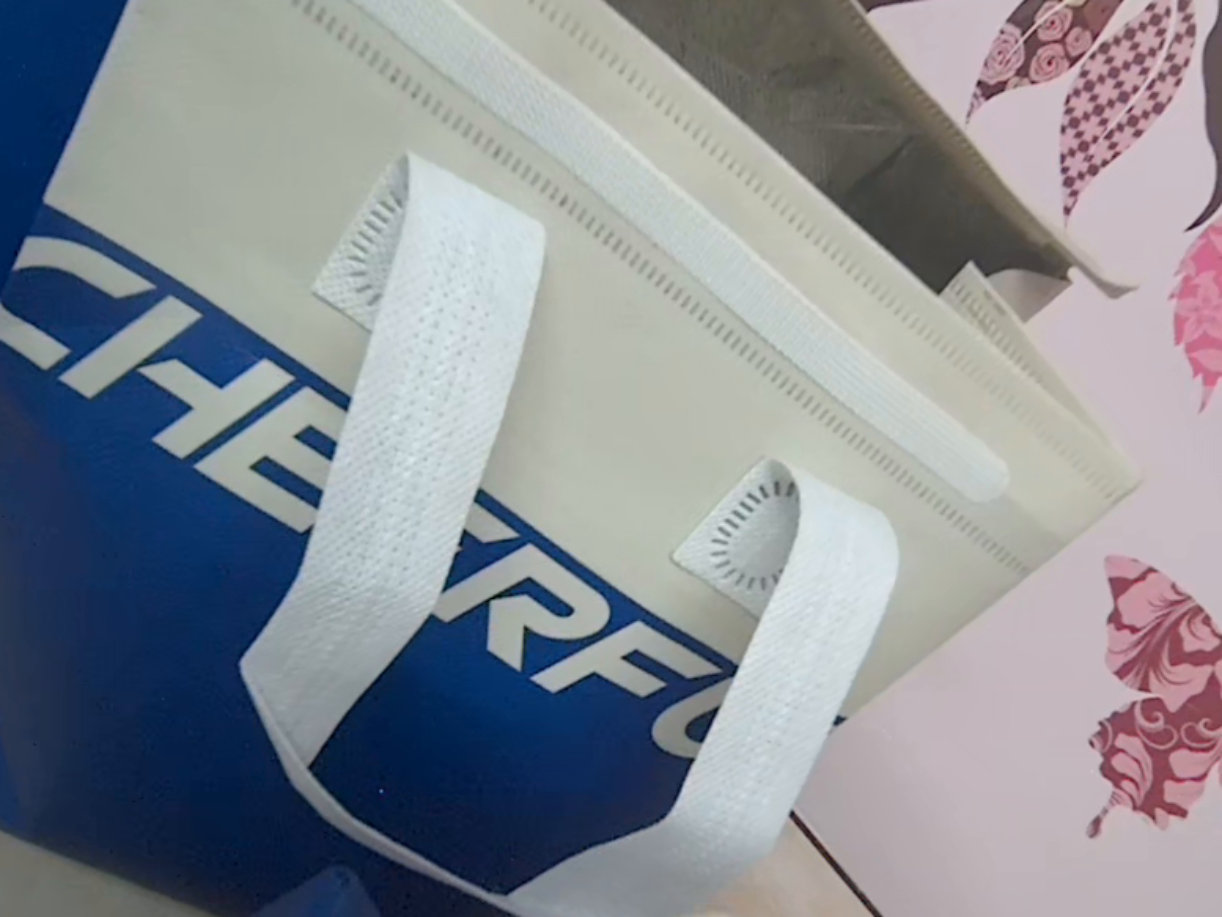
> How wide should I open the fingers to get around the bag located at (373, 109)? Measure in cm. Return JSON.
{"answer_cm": 17.6}
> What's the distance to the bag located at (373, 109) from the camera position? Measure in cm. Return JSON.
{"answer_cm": 18.2}
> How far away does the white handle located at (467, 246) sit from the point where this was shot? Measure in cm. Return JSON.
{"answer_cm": 17.9}
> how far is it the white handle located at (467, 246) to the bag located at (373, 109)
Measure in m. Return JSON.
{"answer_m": 0.029}
